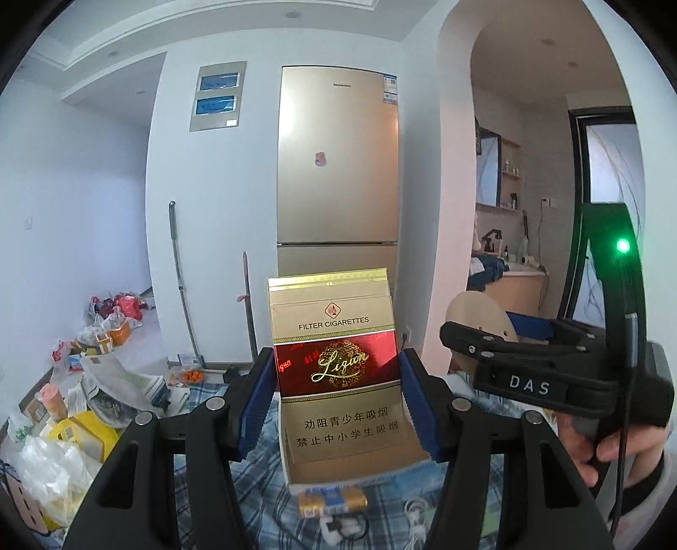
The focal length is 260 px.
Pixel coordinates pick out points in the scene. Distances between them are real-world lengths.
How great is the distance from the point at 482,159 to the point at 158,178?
2.32 m

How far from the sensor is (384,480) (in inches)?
11.87

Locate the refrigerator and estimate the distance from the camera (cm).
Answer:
(336, 169), 98.0 cm

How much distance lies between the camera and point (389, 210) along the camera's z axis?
106.8 centimetres

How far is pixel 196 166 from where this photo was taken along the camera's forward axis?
1284 mm

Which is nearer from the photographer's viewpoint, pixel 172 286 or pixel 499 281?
pixel 499 281

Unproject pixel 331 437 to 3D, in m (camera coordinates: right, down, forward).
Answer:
(-0.003, 0.066, 0.099)

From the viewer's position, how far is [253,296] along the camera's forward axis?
1.58 metres

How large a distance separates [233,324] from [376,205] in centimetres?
118.1

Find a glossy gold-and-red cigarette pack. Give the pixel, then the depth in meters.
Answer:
[334,368], 0.107 meters

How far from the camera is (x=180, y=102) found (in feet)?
3.67

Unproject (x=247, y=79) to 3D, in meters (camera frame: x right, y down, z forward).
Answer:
(-0.566, -1.282, 1.168)

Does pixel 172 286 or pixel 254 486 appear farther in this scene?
pixel 172 286

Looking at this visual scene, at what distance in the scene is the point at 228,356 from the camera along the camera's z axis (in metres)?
1.68

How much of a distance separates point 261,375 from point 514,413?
514 mm

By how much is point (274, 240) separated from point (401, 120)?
45.80 inches

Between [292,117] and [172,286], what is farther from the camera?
[172,286]

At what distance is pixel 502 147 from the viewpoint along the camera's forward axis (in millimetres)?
1534

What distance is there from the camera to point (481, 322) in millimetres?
182
